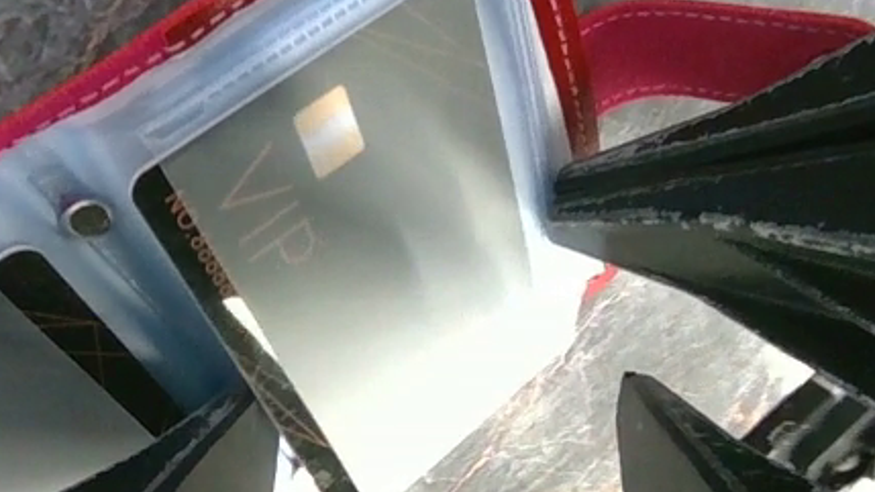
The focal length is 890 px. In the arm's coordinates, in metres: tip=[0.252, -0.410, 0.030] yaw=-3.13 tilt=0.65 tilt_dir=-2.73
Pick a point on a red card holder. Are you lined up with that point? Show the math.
Red card holder: pixel (698, 50)
Spot straight below the gripper: (424, 371)
Offset right in the picture ≈ 0.056 m
Offset up in the picture ≈ 0.045 m
Picture right, in the arm's axes = (cos(yaw), sin(yaw)) = (cos(-3.13), sin(-3.13)) = (-1.000, -0.012)
Picture up, in the arm's axes = (-sin(yaw), cos(yaw)) = (0.012, -1.000)
Move = offset right · picture right + offset up · picture up = 0.056 · (-1.000, -0.012) + 0.045 · (0.012, -1.000) = (-0.055, -0.046) m
Target = tip + move = (0.252, -0.410) + (-0.055, -0.046) = (0.197, -0.456) m
Length of the move = √((-0.055)² + (-0.046)²) = 0.072 m
Lined up (within 0.02 m)? 0.072 ≥ 0.02, so no
